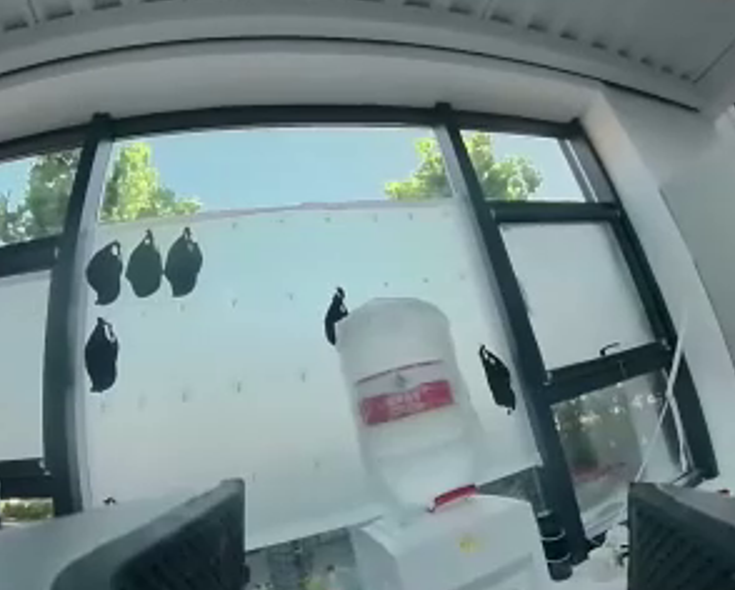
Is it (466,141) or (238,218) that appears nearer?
(238,218)

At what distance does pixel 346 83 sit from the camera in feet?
5.868

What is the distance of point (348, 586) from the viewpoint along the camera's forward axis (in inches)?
43.98

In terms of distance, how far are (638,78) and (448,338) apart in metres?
2.416

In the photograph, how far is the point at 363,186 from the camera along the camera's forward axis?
5.860ft

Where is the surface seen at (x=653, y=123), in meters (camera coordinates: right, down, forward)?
(1.764, -1.113, 1.858)

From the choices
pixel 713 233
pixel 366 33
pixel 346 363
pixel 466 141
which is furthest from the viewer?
pixel 466 141

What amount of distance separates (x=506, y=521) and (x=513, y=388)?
852 millimetres

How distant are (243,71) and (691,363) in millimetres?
2612

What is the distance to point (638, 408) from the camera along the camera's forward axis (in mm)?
1504

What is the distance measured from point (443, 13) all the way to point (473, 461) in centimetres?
208.2

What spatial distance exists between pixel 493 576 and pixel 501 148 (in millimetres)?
2048

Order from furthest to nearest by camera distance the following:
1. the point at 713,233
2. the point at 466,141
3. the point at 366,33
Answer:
the point at 466,141 > the point at 366,33 > the point at 713,233

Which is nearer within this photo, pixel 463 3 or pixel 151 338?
pixel 151 338

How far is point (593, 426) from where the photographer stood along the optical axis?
4.737ft

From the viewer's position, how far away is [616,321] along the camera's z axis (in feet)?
5.303

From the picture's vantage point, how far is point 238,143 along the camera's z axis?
181.0 centimetres

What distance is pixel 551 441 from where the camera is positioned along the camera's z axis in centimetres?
130.8

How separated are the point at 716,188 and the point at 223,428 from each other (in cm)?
227.5

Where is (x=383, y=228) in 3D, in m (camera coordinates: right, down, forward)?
(0.070, -0.299, 1.679)

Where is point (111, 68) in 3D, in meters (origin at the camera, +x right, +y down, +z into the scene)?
(-1.202, -1.036, 1.459)

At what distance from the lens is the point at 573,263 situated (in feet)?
5.613

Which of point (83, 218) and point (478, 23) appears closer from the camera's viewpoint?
point (83, 218)
